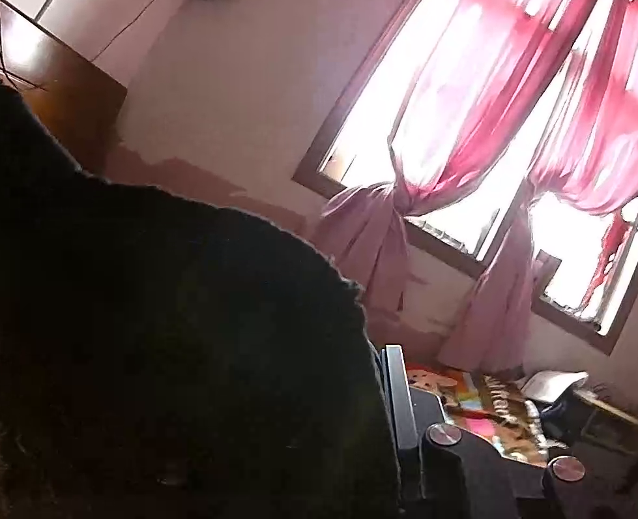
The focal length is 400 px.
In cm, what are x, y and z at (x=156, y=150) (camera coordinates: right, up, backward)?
(-70.8, 46.0, -158.2)

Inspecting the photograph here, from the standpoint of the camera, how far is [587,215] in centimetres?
158.1

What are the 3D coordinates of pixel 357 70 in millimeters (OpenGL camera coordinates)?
(145, 794, -1546)

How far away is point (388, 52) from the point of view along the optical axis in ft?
5.072

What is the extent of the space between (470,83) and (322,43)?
0.650 metres

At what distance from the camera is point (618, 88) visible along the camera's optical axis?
138.9 centimetres

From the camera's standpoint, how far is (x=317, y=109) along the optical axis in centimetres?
156.4

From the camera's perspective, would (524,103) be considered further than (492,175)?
No

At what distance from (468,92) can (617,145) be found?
78.5cm

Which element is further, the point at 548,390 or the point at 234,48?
the point at 234,48

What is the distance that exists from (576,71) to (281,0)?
1407mm

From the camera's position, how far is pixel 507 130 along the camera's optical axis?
4.773 feet

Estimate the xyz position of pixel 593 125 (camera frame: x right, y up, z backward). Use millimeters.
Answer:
(1221, 613, -1424)

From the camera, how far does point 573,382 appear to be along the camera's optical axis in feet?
4.484

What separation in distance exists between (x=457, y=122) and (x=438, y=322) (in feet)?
2.713

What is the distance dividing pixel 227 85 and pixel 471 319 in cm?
141.6

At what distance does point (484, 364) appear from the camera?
1.503m

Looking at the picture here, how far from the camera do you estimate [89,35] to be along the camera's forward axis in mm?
1114

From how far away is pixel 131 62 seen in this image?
1.462 meters

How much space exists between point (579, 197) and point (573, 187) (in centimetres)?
5.5

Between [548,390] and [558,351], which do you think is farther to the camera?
[558,351]
